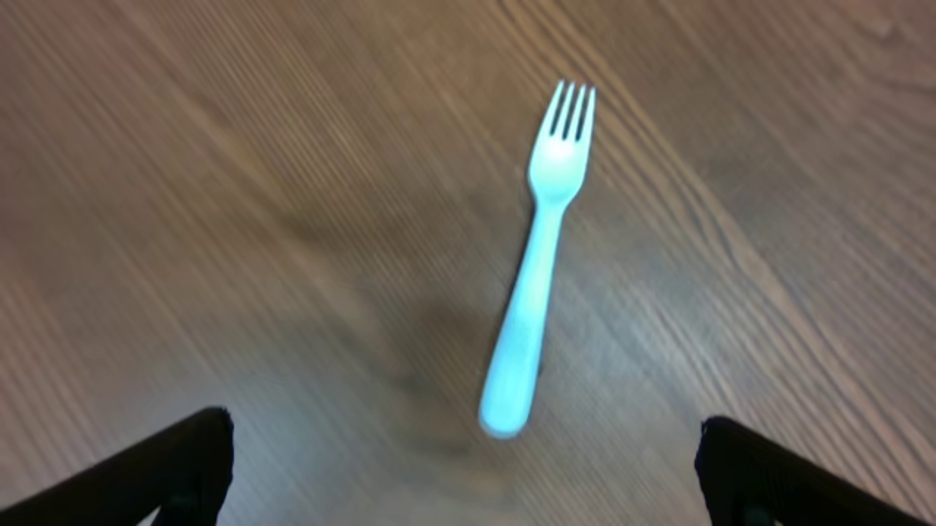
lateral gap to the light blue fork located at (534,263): right: 2.9 cm
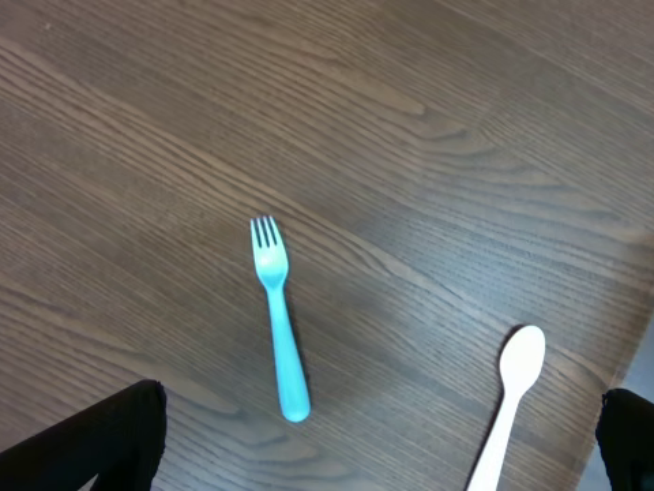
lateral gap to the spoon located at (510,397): right: 9.8 cm
